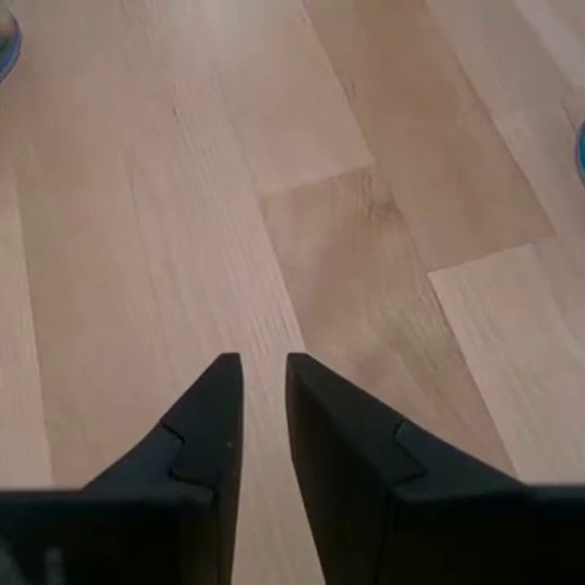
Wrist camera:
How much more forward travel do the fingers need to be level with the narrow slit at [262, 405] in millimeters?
Approximately 53 mm
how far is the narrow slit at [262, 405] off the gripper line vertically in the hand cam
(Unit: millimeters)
Down by 40 mm
